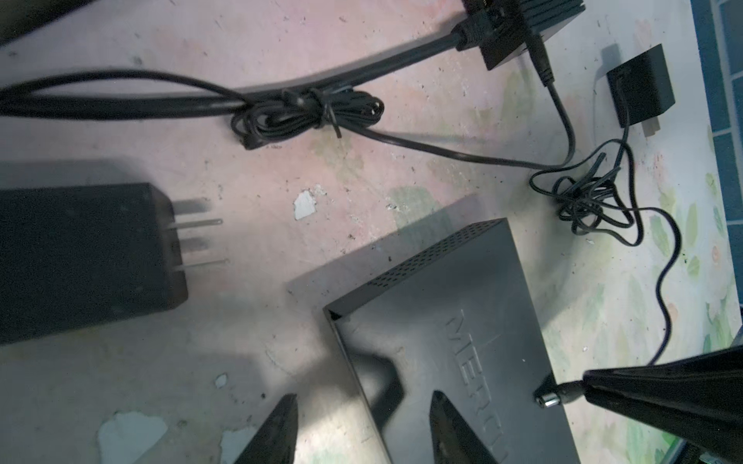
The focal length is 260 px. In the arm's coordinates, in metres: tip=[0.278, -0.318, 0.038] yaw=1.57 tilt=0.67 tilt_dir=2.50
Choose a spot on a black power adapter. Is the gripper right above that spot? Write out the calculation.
Black power adapter: pixel (88, 261)
Where the gripper would land: (332, 372)
Offset right in the image ~ -0.076 m
Offset up in the image ~ 0.047 m
Image right, in the arm's axes = (cos(yaw), sin(yaw)) = (cos(1.57), sin(1.57)) = (0.001, 1.000)
Image up, in the arm's axes = (-sin(yaw), cos(yaw)) = (-1.000, 0.001)
Move = offset right * image right + offset up * image up = -0.076 * (0.001, 1.000) + 0.047 * (-1.000, 0.001) = (-0.047, -0.076) m
Target = tip + move = (0.278, -0.318) + (-0.047, -0.076) = (0.231, -0.394) m
Length of the move = sqrt((-0.047)**2 + (-0.076)**2) = 0.089 m
Lined up (within 0.02 m)? 0.089 >= 0.02, so no
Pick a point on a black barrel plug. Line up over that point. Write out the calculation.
Black barrel plug: pixel (550, 397)
Where the gripper would land: (332, 372)
Offset right in the image ~ 0.116 m
Offset up in the image ~ -0.021 m
Image right, in the arm's axes = (cos(yaw), sin(yaw)) = (cos(1.57), sin(1.57)) = (0.001, 1.000)
Image up, in the arm's axes = (-sin(yaw), cos(yaw)) = (-1.000, 0.001)
Move = offset right * image right + offset up * image up = 0.116 * (0.001, 1.000) + (-0.021) * (-1.000, 0.001) = (0.021, 0.116) m
Target = tip + move = (0.278, -0.318) + (0.021, 0.116) = (0.299, -0.202) m
Length of the move = sqrt(0.021**2 + 0.116**2) = 0.118 m
Lined up to begin with (within 0.02 m)? 0.118 >= 0.02, so no
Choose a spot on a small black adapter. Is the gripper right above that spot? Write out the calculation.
Small black adapter: pixel (639, 84)
Where the gripper would land: (332, 372)
Offset right in the image ~ 0.257 m
Offset up in the image ~ 0.187 m
Image right, in the arm's axes = (cos(yaw), sin(yaw)) = (cos(1.57), sin(1.57)) = (0.001, 1.000)
Image up, in the arm's axes = (-sin(yaw), cos(yaw)) = (-1.000, 0.001)
Move = offset right * image right + offset up * image up = 0.257 * (0.001, 1.000) + 0.187 * (-1.000, 0.001) = (-0.187, 0.257) m
Target = tip + move = (0.278, -0.318) + (-0.187, 0.257) = (0.091, -0.061) m
Length of the move = sqrt((-0.187)**2 + 0.257**2) = 0.318 m
Lined up (within 0.02 m)? 0.318 >= 0.02, so no
